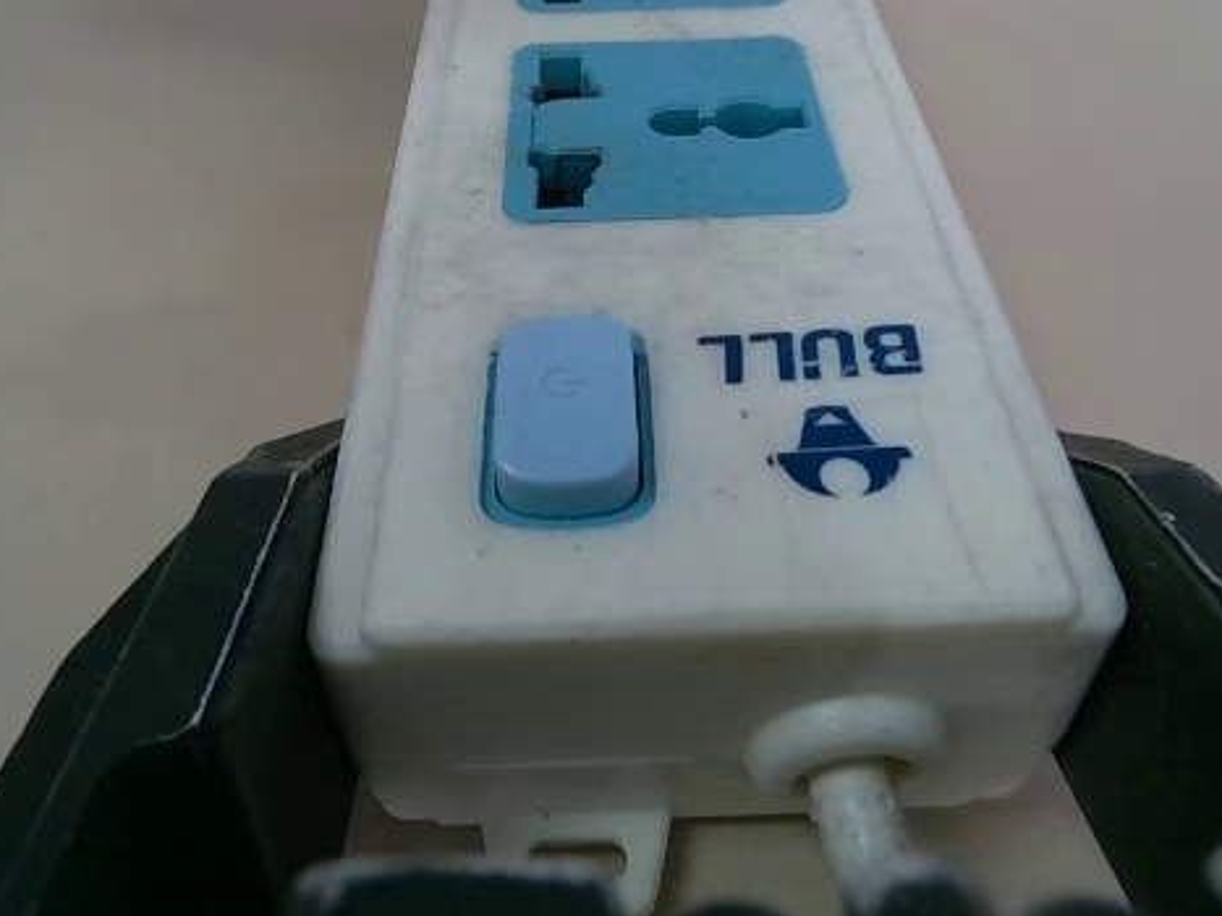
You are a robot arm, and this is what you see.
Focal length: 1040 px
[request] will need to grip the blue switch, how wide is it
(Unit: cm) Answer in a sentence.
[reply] Edge to edge, the blue switch spans 1cm.
